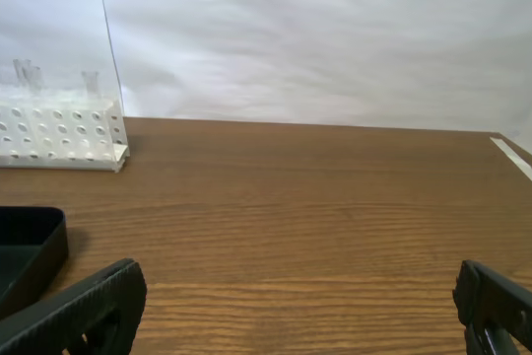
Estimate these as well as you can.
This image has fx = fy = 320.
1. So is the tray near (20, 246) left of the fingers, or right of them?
The tray near (20, 246)? left.
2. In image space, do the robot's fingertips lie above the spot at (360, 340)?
Yes.
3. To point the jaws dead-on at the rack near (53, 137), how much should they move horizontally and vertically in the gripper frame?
The gripper should go 317 millimetres left and 71 millimetres down.
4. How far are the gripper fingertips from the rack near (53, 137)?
I estimate 445 millimetres.
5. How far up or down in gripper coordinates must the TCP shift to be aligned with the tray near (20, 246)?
It's 130 millimetres down.
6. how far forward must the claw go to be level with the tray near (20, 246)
166 millimetres in the pointing direction.
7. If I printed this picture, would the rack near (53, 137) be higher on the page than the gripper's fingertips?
Yes.
